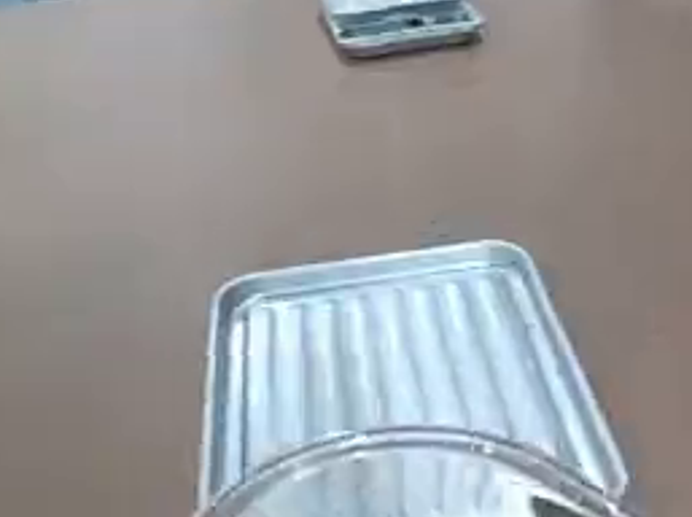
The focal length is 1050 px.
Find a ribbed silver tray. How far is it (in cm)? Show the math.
Location: (440, 335)
Edge pixels: (209, 372), (581, 367)
Size in the image = sqrt((581 - 209)**2 + (372 - 367)**2) = 372 px
Real size ~ 20.6 cm
Distance from the camera = focal length * real size / size in the image = 1050 * 20.6 / 372 = 58.1 cm
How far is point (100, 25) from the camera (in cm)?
119.5
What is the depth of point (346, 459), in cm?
17.6
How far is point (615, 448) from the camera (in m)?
0.50
